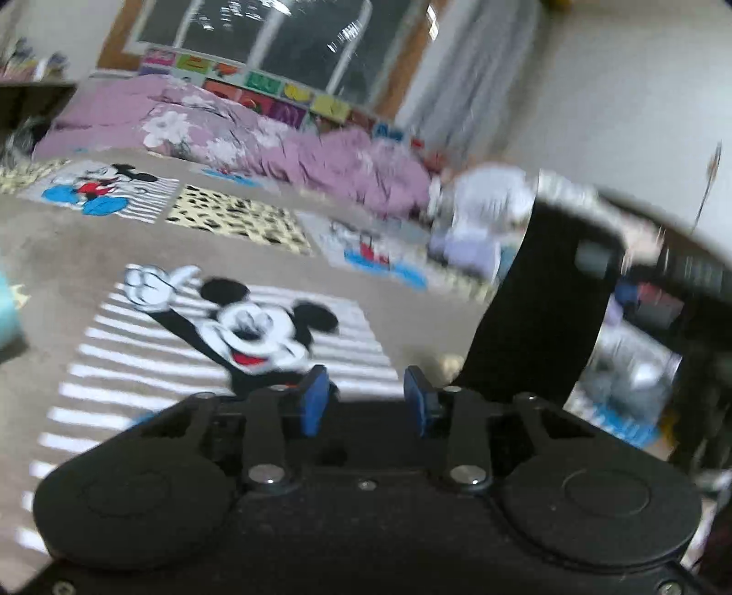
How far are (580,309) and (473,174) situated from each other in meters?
1.286

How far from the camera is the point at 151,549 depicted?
0.034 metres

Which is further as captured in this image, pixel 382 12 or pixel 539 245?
pixel 382 12

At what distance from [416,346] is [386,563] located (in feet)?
1.288

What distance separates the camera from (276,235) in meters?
0.609

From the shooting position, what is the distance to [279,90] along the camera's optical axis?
130.1cm

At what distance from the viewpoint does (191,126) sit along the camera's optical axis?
0.970 metres

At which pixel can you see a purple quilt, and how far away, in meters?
(256,133), 1.157 meters

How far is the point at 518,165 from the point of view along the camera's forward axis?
1.723m

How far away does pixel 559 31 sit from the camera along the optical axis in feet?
4.637

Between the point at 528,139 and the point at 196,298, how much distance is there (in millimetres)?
1967

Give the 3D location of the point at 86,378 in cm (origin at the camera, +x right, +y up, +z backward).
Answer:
(-19.7, -5.9, -17.2)

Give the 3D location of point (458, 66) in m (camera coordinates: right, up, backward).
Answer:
(0.485, 1.221, -1.479)

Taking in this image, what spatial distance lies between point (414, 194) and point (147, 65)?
1333mm

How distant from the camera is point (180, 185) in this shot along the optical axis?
2.222 ft

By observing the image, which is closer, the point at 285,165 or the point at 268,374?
the point at 268,374

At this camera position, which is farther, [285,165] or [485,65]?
[485,65]

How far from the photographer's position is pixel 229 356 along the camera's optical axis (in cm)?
27.1

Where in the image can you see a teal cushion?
(7, 316)
